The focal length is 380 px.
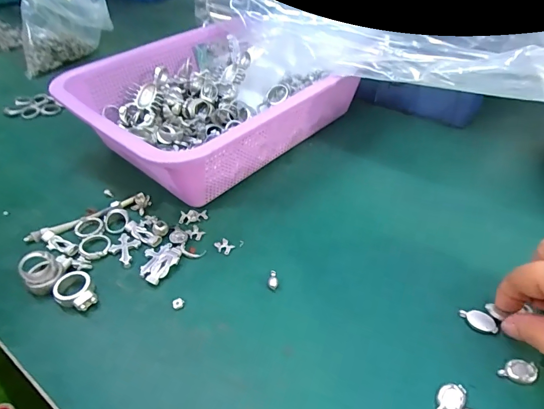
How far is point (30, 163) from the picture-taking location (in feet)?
1.35

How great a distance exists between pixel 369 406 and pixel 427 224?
0.537 feet

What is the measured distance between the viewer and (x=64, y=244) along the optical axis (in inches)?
12.48

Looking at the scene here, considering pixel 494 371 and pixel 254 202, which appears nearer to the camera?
pixel 494 371

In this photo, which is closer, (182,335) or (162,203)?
(182,335)

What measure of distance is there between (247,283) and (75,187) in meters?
0.22

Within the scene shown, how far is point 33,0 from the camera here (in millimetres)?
553

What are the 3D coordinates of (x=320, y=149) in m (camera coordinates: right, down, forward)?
(0.053, -0.061, 0.413)

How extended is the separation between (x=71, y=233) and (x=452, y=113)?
415 mm

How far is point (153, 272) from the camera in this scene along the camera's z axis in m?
0.29

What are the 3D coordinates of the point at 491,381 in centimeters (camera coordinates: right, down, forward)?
(13.3, 10.7, 22.7)

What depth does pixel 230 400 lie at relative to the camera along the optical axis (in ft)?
0.72

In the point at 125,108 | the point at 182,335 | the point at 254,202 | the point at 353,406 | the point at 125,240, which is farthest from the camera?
the point at 125,108

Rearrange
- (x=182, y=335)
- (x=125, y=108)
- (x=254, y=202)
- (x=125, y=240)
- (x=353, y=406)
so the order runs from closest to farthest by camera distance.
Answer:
(x=353, y=406) < (x=182, y=335) < (x=125, y=240) < (x=254, y=202) < (x=125, y=108)

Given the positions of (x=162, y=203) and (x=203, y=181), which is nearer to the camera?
(x=203, y=181)

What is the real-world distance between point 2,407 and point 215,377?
1.040 feet

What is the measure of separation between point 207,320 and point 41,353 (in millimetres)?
109

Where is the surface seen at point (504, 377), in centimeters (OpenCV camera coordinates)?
(14.1, 10.4, 22.8)

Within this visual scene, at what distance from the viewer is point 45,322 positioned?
263 millimetres

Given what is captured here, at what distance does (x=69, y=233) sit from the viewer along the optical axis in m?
0.32

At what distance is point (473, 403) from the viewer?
0.716ft

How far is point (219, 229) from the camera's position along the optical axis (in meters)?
0.33

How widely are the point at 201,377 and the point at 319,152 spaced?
0.847 feet
